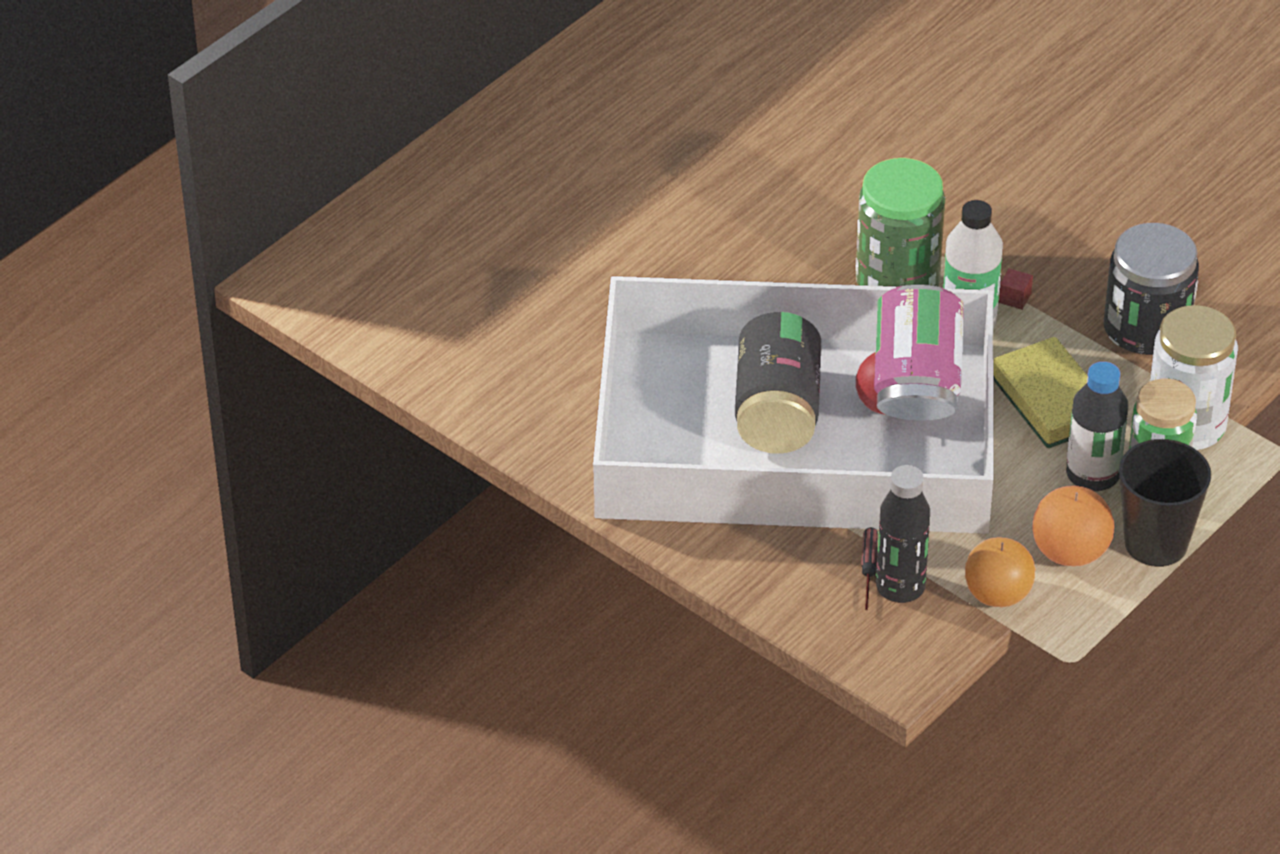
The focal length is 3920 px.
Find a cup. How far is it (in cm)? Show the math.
Location: (1161, 499)
Edges: (1136, 559), (1175, 441)
Apparent size = √((1175 - 1136)² + (559 - 441)²) = 124 px
Real size ≈ 11.9 cm
Depth = focal length × real size / apparent size = 3920 × 11.9 / 124 = 376.2 cm
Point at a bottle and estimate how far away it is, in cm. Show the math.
Location: (903, 537)
Edges: (879, 532), (928, 535)
Apparent size = √((928 - 879)² + (535 - 532)²) = 49 px
Real size ≈ 4.6 cm
Depth = focal length × real size / apparent size = 3920 × 4.6 / 49 = 368.0 cm
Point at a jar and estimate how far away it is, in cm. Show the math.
Location: (918, 352)
Edges: (916, 419), (921, 285)
Apparent size = √((921 - 916)² + (419 - 285)²) = 134 px
Real size ≈ 13.0 cm
Depth = focal length × real size / apparent size = 3920 × 13.0 / 134 = 380.3 cm
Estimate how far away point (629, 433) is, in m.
3.87
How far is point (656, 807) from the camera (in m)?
4.32
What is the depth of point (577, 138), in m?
4.18
